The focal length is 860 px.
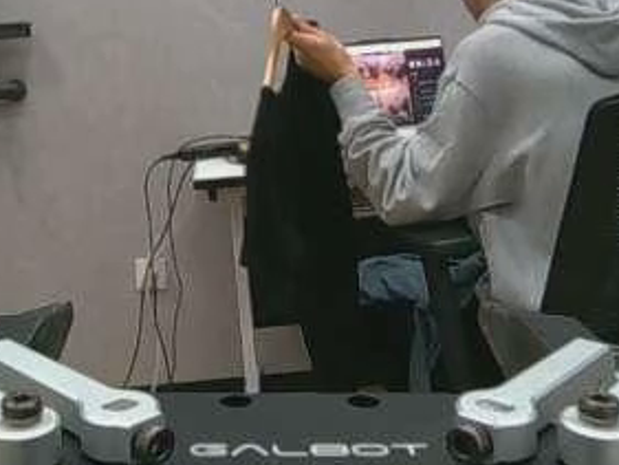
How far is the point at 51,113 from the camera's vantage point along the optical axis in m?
2.36

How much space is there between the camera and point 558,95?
1345 mm

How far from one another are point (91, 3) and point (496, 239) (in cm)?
140.7

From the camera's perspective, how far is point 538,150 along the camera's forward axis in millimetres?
1354

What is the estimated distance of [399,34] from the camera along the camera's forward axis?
2396 millimetres

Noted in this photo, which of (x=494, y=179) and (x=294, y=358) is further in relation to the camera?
(x=294, y=358)

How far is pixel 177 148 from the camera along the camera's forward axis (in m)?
2.42

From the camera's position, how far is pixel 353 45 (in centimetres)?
218.1

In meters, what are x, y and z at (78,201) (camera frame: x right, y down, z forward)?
(-0.656, -0.087, 2.423)

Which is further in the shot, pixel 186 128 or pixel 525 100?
pixel 186 128

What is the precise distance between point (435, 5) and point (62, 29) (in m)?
1.04

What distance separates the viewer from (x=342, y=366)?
1.72 metres

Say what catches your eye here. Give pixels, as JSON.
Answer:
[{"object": "garment", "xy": [302, 217]}]

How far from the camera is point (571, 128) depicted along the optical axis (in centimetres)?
134.5

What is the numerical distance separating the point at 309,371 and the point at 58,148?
92.6cm

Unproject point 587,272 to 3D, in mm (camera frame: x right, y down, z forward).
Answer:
(375, 50, 1222)

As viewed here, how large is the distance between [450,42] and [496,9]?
995mm
